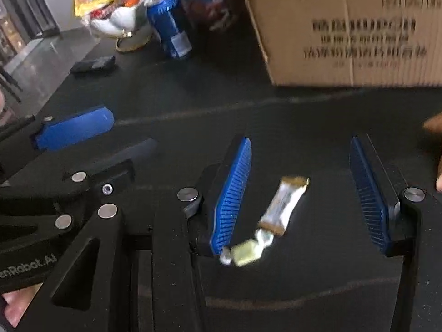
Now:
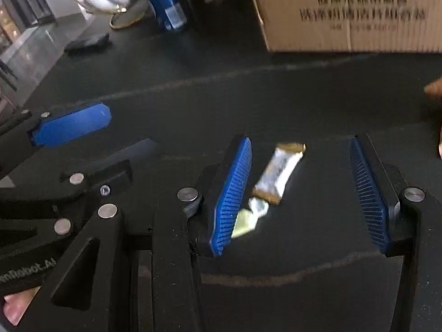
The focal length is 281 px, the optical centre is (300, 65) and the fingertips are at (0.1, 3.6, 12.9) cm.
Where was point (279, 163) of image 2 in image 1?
[283, 196]
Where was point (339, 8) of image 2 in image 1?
[342, 47]
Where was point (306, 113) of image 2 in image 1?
[309, 147]
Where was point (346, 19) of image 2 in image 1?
[348, 57]
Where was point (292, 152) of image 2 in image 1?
[296, 186]
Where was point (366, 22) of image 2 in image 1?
[368, 60]
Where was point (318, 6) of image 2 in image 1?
[321, 44]
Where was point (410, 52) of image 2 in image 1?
[411, 86]
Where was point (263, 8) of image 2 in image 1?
[267, 46]
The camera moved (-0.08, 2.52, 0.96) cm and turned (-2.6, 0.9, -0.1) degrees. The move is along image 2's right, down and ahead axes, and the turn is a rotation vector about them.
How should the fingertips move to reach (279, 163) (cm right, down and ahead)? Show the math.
Same point in image 1: (283, 196)
Lens distortion: too large to triangulate
Estimated depth ≈ 23.0 cm
Right of the camera ≈ -1.8 cm
Down from the camera ≈ 8.4 cm
From the fingertips = (right, down, depth) − fingertips = (-1.8, 8.4, 23.0) − (0.1, 3.6, 12.9) = (-1.9, 4.8, 10.1) cm
Would closing now pinch that exact spot? no
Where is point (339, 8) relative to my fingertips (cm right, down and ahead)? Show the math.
Same point in image 1: (342, 47)
Lens distortion: small
With the camera's turn undone = (342, 47) rotated by (2.6, -0.9, 0.1) degrees = (338, 34)
Shift in y = 34 − 8 = 26 px
Pixels from centre = 34 − 65 = -31 px
Depth = (focal length × move down − pixels from centre × move ahead) ÷ shift = (281 × 2.52 − (-31) × 0.96) ÷ 26 = (708.12 − (-29.76)) ÷ 26 = 737.88 ÷ 26 = 28.4 cm
Right of the camera ≈ 4.0 cm
Down from the camera ≈ -5.9 cm
From the fingertips = (right, down, depth) − fingertips = (4.0, -5.9, 28.4) − (0.1, 3.6, 12.9) = (3.9, -9.5, 15.5) cm
Would closing now pinch that exact spot? no
